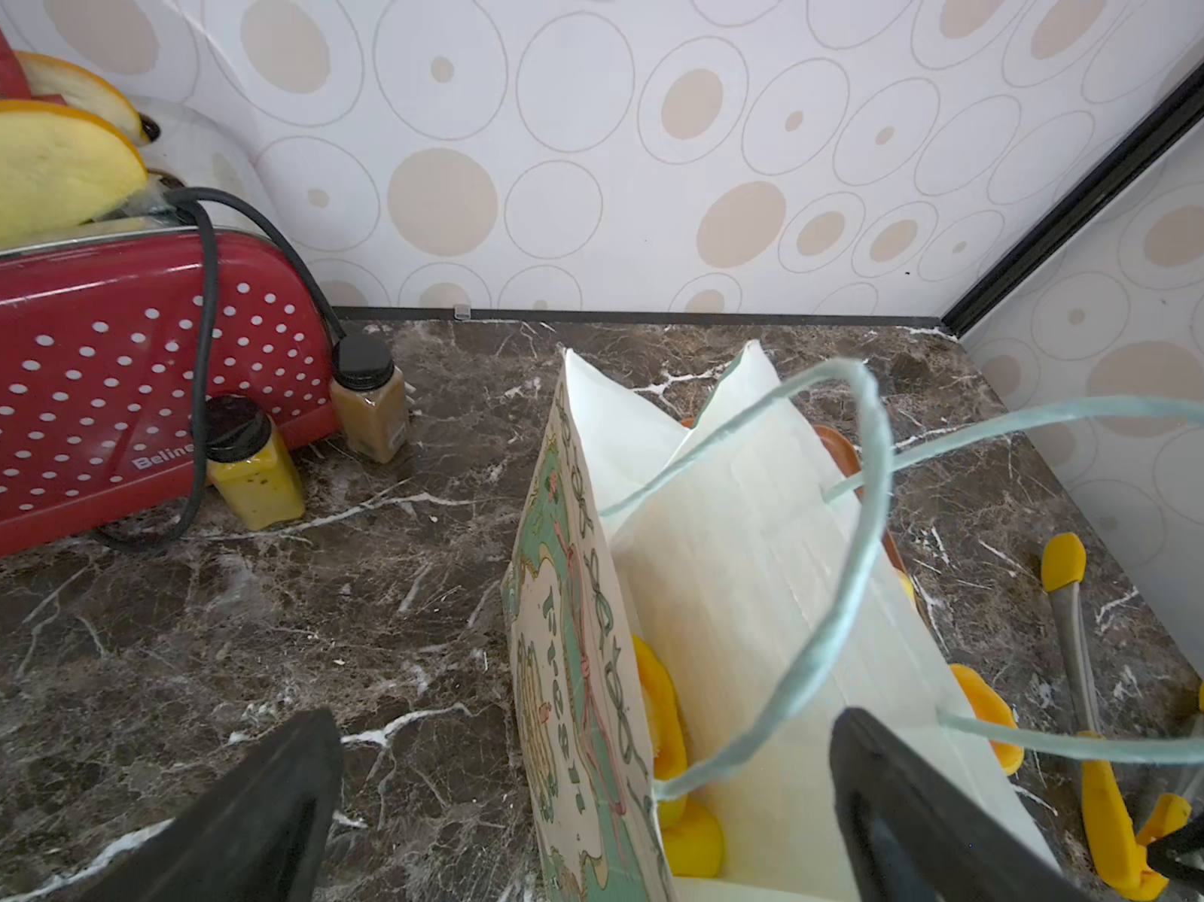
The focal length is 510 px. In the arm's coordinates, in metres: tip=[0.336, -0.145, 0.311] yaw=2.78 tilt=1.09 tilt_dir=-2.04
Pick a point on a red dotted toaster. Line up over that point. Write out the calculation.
Red dotted toaster: pixel (25, 352)
Spot straight below the gripper: (484, 799)
Error right in the picture ≈ -0.266 m
Error up in the picture ≈ 0.176 m
Picture right, in the arm's axes = (cos(yaw), sin(yaw)) = (cos(2.78), sin(2.78)) = (-0.935, 0.354)
Picture up, in the arm's axes = (-sin(yaw), cos(yaw)) = (-0.354, -0.935)
Move = error right × picture right + error up × picture up = -0.266 × (-0.935, 0.354) + 0.176 × (-0.354, -0.935) = (0.186, -0.259) m
New position = tip + move = (0.336, -0.145) + (0.186, -0.259) = (0.522, -0.404) m
Length of the move = √(0.186² + (-0.259)²) = 0.319 m
Lined up before moving (within 0.02 m)? 0.319 ≥ 0.02, so no
